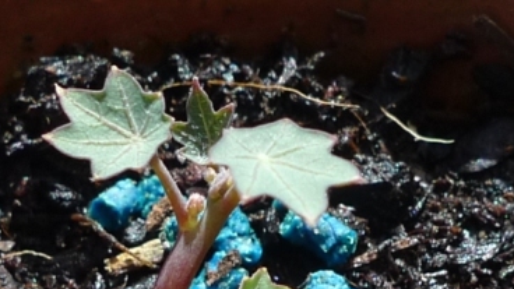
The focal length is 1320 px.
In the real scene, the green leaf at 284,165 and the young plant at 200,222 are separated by 1.4 cm, point to point.
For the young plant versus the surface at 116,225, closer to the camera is the young plant.
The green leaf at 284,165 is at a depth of 14.6 cm.
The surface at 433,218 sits 21.1 cm from the camera.
